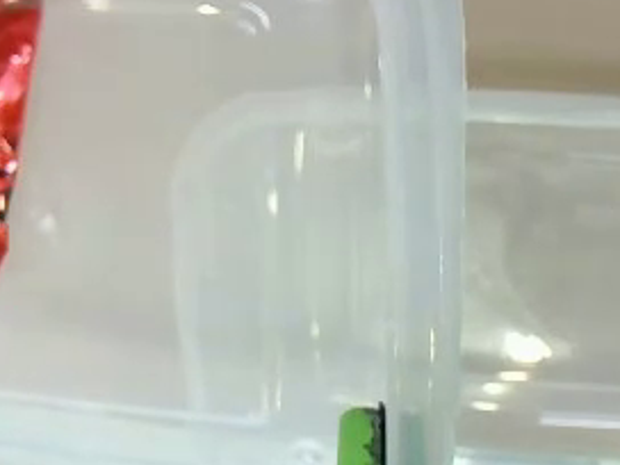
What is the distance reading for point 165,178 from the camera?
0.362m

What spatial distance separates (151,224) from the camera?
14.66 inches

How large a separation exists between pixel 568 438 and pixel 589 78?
186mm

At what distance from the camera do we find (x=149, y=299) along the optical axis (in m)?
0.388

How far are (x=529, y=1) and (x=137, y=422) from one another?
27.8 centimetres

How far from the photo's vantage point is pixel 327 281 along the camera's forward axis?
36.6 centimetres

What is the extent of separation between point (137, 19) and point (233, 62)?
0.152ft

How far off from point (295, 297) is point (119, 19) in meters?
0.145

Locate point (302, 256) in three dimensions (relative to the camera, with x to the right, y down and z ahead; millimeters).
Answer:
(-4, 10, 363)

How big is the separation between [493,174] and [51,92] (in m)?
0.200

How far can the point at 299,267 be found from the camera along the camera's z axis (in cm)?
36.6

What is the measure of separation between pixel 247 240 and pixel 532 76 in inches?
5.61

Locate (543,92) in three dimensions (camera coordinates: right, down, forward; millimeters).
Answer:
(98, -60, 338)

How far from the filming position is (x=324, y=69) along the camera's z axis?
0.334 meters

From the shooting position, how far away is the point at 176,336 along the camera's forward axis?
392 millimetres

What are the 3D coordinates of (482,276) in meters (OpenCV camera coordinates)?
(0.079, 0.020, 0.376)

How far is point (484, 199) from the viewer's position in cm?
36.2

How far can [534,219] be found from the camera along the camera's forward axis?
1.185ft
